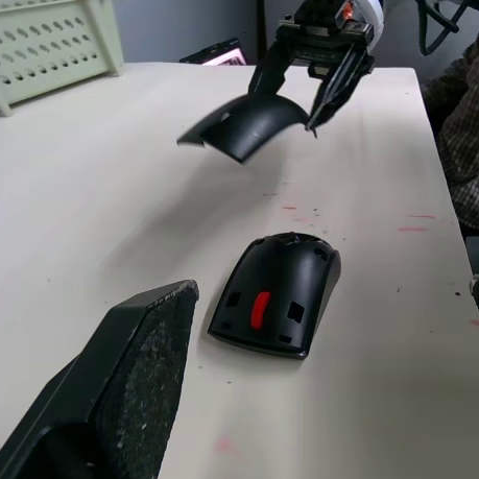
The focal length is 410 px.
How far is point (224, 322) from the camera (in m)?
0.222
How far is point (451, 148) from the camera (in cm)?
81.0
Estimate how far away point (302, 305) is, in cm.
22.6
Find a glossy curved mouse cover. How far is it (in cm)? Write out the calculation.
Pixel: (279, 289)
Edges: (232, 274), (323, 311)
Size in pixels = sqrt((323 - 232)^2 + (311 - 274)^2) = 98 px
True size: about 5.8 cm
Distance from the camera = focal length * true size / size in pixels = 410 * 5.8 / 98 = 24.3 cm
